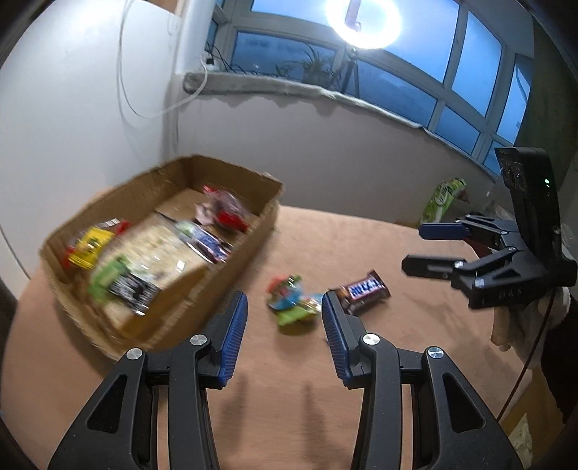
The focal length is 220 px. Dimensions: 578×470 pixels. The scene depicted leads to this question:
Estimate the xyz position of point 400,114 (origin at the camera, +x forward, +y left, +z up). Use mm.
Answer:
(1274, -844, 929)

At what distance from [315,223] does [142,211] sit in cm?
25.1

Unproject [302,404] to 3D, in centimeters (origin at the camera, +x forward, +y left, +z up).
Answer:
(14.5, -1.4, -13.2)

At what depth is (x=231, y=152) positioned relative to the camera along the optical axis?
26.63 inches

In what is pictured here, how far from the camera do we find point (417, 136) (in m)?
0.661

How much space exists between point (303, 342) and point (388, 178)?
782 millimetres

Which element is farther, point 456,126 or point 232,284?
point 456,126

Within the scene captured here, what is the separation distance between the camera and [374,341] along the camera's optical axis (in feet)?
0.248

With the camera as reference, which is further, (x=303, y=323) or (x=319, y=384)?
(x=303, y=323)

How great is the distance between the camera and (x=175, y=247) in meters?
0.192

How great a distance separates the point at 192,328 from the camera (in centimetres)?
15.6

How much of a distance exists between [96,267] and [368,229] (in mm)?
378

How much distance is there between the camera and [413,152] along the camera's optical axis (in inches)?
27.78

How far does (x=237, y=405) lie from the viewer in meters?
0.135

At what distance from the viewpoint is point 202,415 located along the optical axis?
0.145ft

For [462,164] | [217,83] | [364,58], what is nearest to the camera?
[217,83]

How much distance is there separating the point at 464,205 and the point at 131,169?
123.8cm
